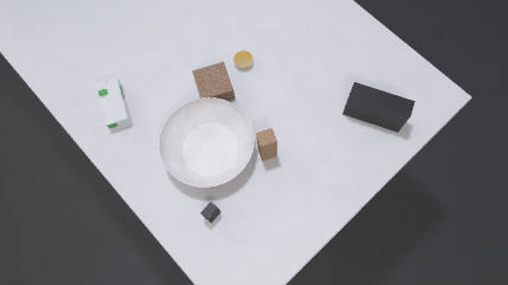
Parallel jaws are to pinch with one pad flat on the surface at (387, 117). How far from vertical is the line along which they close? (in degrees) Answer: 90°
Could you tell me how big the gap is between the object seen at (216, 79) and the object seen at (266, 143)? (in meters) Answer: 0.151 m
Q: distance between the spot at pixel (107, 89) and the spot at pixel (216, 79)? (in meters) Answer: 0.274 m
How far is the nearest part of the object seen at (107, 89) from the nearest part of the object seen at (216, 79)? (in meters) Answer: 0.183 m
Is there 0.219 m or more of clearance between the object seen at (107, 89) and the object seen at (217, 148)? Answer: nope
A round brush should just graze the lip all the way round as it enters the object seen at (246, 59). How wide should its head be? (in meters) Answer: 0.048 m
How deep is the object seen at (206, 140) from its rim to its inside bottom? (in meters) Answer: 0.058 m
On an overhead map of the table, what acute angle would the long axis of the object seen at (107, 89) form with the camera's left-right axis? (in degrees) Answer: 71°
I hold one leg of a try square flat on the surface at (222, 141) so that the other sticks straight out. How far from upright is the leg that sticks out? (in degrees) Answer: 0°
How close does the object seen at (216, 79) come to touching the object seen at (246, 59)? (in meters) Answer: 0.027 m
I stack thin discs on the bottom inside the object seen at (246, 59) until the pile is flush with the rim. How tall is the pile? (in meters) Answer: 0.019 m
